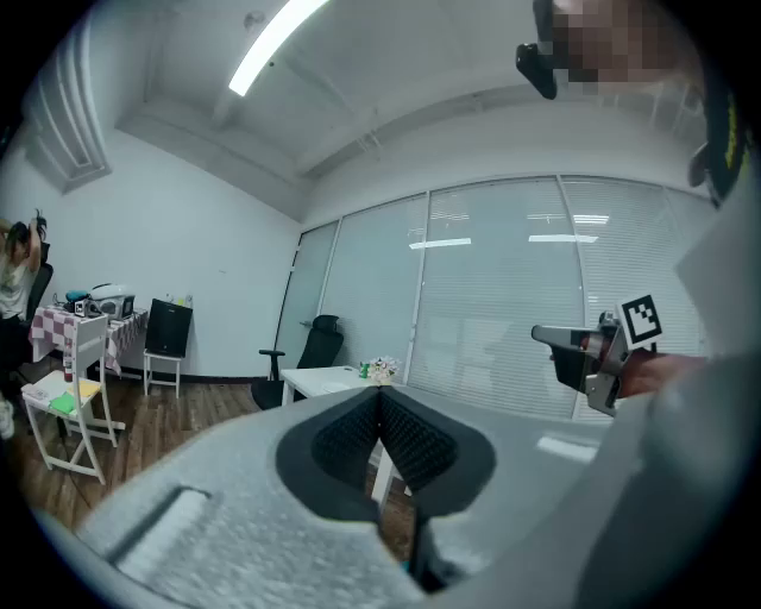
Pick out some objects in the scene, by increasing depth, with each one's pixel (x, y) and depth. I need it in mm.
- white flower bunch: [381, 369], 1043 mm
- black office chair: [324, 343], 1579 mm

